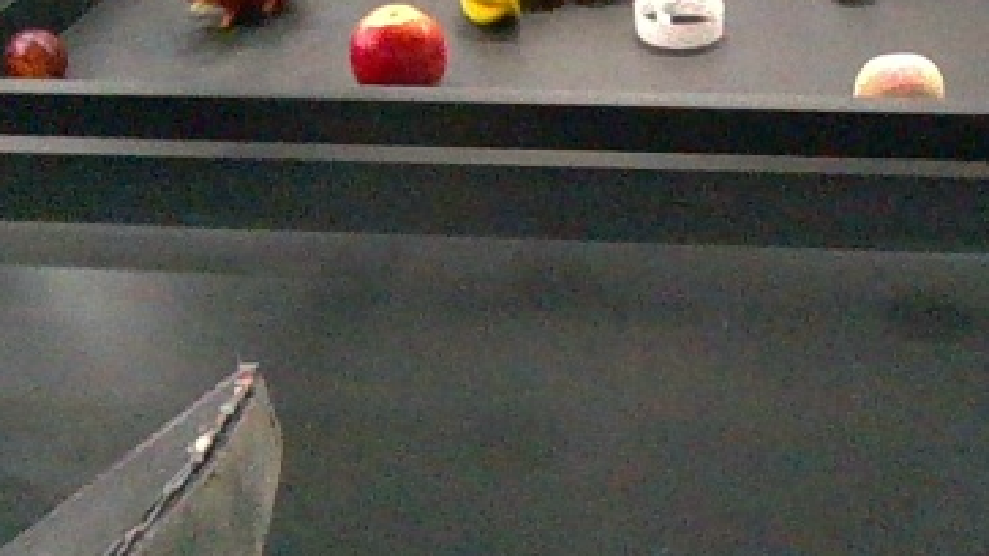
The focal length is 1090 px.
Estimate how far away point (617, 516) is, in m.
0.626
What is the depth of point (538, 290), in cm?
80.4
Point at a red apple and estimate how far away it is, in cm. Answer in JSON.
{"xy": [399, 47], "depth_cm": 103.4}
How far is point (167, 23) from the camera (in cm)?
122.3
